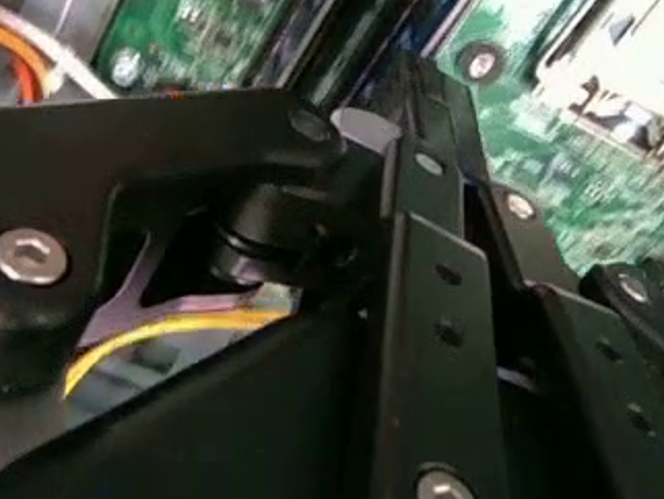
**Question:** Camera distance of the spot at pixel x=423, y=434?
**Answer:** Approximately 7.2 centimetres.

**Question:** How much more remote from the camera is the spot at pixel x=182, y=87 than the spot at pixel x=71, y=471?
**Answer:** Approximately 13.6 centimetres.

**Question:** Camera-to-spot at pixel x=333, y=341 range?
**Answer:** Approximately 8.9 centimetres.

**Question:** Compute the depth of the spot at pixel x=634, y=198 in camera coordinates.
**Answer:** Approximately 21.9 centimetres.

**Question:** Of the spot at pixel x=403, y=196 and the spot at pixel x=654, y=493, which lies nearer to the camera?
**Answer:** The spot at pixel x=654, y=493.

